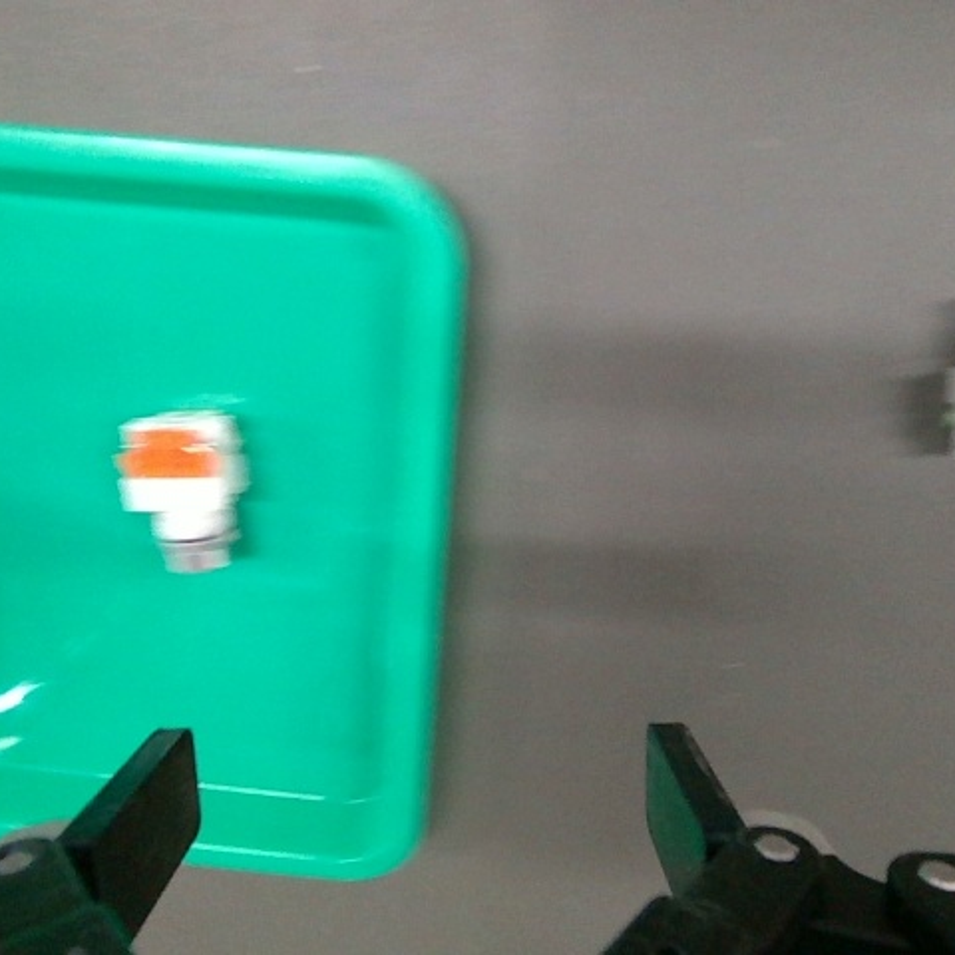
Is the width of the orange block above 2.4 inches? Answer yes or no.
=> No
how far away is the orange block from the camera in this shot
=> 12.0 inches
